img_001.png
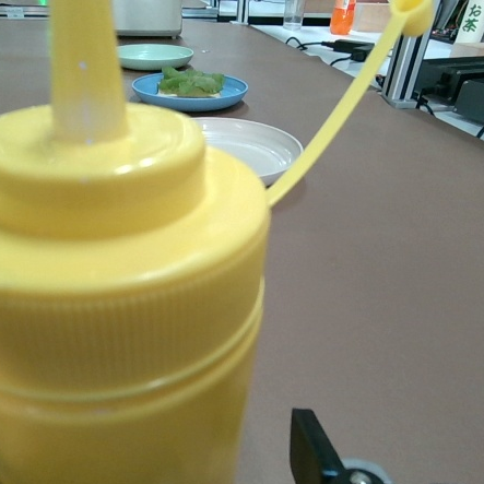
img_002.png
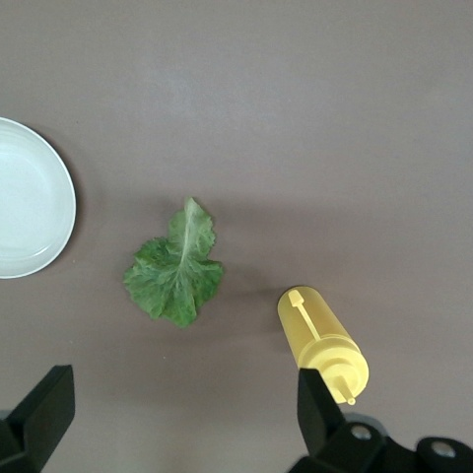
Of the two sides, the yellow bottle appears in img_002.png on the right.
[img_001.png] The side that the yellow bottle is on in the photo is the left.
